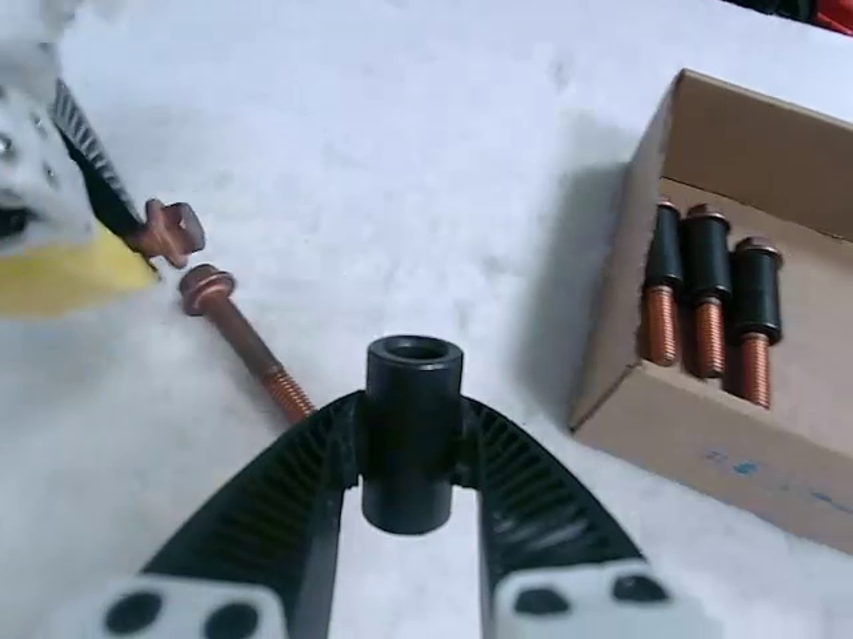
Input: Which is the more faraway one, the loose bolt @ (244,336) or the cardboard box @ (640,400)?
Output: the loose bolt
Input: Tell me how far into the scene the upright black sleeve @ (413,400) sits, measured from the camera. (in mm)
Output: 117 millimetres
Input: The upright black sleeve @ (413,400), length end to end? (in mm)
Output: 42 millimetres
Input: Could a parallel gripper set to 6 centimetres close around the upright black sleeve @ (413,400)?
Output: yes
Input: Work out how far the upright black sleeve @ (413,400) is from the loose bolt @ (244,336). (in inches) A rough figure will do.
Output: 4 inches
